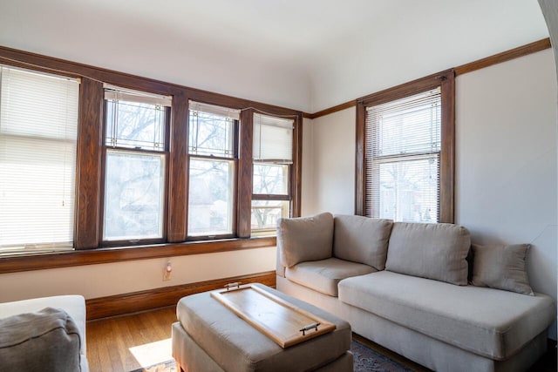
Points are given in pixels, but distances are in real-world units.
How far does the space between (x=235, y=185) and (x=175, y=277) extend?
125 cm

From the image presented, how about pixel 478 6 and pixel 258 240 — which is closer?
pixel 478 6

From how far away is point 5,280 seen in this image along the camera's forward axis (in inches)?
95.3

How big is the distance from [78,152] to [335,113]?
2.95 m

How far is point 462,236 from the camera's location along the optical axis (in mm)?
2369

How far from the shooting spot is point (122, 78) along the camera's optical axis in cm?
292

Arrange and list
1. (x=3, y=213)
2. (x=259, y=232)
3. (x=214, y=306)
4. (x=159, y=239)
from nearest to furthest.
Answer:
(x=214, y=306) < (x=3, y=213) < (x=159, y=239) < (x=259, y=232)

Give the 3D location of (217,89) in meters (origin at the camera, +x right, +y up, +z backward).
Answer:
(-0.73, 1.14, -3.50)

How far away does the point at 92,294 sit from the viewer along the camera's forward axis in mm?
2744

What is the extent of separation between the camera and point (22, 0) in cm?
249

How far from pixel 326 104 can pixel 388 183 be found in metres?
1.45

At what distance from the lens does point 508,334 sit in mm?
1594

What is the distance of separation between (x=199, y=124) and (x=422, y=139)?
7.98 feet

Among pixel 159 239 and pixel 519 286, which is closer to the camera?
pixel 519 286

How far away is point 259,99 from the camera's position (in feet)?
12.6

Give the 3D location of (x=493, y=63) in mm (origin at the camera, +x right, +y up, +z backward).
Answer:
(1800, 1029, -2480)

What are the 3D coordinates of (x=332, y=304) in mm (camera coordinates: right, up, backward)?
(475, -1050, -2623)

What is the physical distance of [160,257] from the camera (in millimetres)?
3096

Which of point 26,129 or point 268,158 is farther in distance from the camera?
point 268,158

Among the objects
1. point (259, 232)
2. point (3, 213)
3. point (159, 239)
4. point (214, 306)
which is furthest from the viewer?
point (259, 232)

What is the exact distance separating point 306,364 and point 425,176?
2255mm

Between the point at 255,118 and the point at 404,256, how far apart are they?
7.76 ft

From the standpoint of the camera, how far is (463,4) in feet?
8.45
